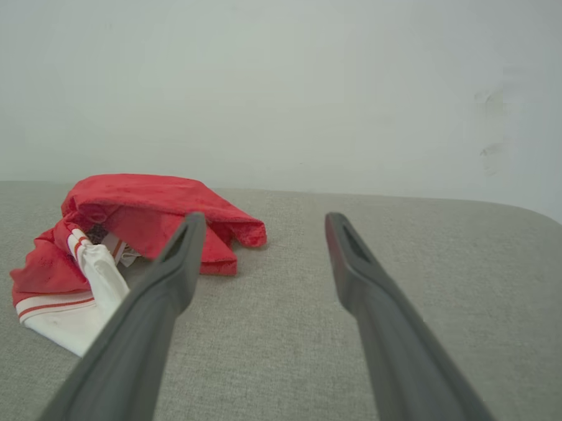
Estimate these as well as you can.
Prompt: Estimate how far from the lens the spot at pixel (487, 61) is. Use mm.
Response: 542

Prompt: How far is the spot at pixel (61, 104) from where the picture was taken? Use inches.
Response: 25.9

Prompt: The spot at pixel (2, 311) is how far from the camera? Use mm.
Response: 251

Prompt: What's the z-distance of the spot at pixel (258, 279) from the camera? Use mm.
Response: 292

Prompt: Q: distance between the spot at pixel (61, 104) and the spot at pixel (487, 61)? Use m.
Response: 0.882

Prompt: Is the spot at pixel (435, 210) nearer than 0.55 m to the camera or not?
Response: Yes

